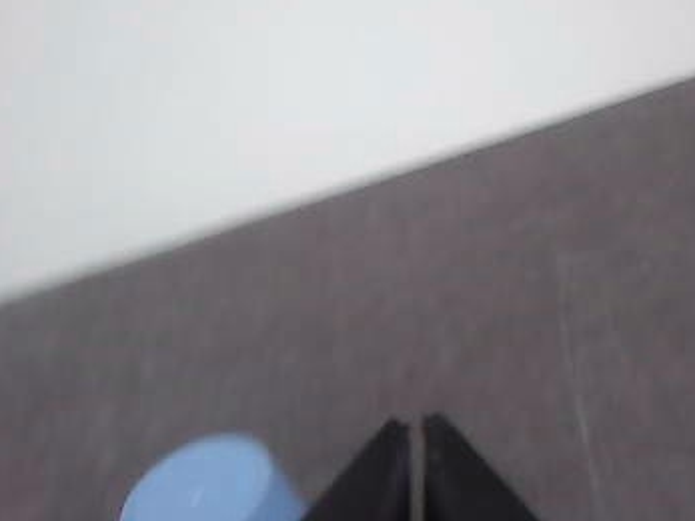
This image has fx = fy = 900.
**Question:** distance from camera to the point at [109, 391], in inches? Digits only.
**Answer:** 24.2

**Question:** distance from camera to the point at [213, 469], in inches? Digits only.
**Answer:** 13.3

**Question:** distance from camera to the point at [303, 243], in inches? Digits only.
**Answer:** 28.1

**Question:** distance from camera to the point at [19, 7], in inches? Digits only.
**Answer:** 27.0

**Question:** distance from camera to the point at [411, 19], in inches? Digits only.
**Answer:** 27.6

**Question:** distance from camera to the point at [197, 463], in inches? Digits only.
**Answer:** 13.6

